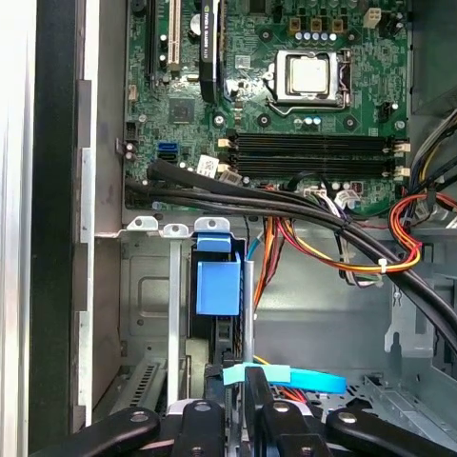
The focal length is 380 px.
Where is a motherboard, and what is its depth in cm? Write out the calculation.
Position in the image: (251, 92)
Edge pixels: (126, 107), (407, 107)
Apparent size = 407 - 126 = 281 px
Actual size ~ 24.6 cm
Distance = focal length * actual size / apparent size = 380 * 24.6 / 281 = 33.3 cm
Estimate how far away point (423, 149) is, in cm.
32.2
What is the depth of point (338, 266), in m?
0.25
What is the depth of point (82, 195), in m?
0.17
